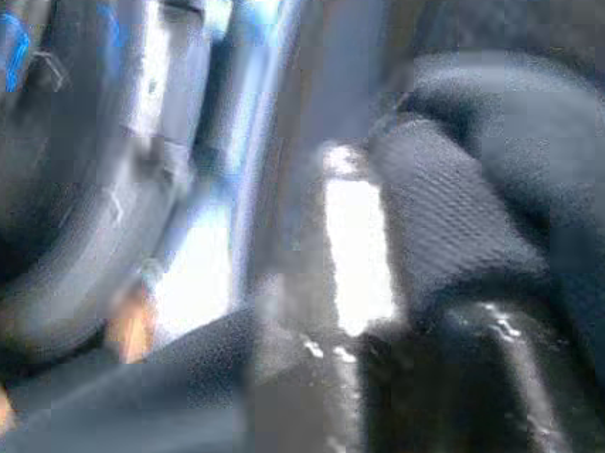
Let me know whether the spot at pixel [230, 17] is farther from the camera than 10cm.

Yes.

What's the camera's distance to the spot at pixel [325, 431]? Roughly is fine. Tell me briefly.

About 7cm.

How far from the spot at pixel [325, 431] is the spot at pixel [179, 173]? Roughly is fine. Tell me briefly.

~25cm

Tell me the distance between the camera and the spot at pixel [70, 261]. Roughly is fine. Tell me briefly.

32cm, roughly.

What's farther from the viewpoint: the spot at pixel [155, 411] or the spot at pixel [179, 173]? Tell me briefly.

My answer is the spot at pixel [179, 173].

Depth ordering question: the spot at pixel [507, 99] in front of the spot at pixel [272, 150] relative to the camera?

Yes.

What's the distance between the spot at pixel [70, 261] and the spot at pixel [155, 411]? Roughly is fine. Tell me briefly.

About 26cm apart.

